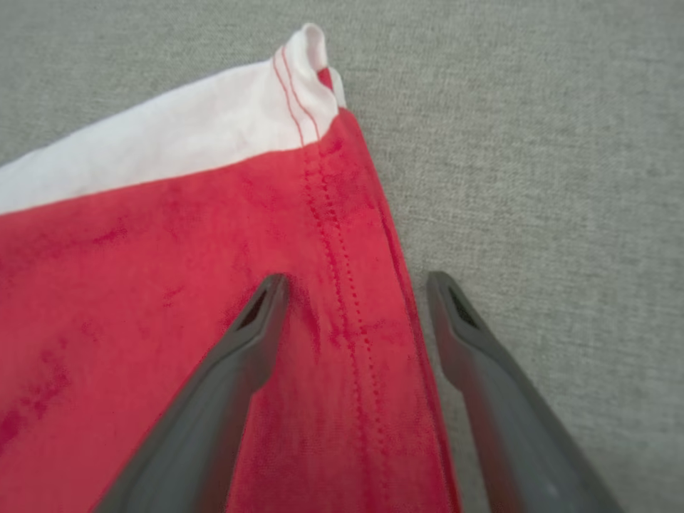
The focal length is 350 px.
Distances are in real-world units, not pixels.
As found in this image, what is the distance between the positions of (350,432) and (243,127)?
0.314 feet

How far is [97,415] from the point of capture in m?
0.10

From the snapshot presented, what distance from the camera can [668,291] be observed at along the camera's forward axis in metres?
0.09

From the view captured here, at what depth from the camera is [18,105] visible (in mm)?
143

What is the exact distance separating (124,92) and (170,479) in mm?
140

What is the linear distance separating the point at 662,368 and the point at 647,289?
0.064ft

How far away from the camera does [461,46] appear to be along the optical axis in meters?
0.12

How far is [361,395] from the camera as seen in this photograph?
91 mm

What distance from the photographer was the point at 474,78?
0.369ft

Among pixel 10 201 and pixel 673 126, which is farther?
pixel 10 201

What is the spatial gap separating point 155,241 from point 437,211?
0.09m

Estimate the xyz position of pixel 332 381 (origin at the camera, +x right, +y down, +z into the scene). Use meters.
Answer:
(-0.003, 0.033, 0.092)

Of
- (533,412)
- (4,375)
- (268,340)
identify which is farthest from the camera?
(4,375)

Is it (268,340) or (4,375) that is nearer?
(268,340)

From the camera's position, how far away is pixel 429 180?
0.343 feet

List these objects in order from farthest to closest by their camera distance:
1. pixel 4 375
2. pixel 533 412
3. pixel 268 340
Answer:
1. pixel 4 375
2. pixel 268 340
3. pixel 533 412

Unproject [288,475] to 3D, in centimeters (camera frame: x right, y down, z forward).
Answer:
(-1.4, 5.5, 8.8)

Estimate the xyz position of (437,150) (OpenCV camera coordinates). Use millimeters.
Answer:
(29, -32, 107)

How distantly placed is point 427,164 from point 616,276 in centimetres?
5.9

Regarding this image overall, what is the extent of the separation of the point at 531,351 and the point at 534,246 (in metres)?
0.03

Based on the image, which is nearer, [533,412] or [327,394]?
[533,412]

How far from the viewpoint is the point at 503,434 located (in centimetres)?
6.3

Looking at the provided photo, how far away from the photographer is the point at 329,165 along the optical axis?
0.10 m
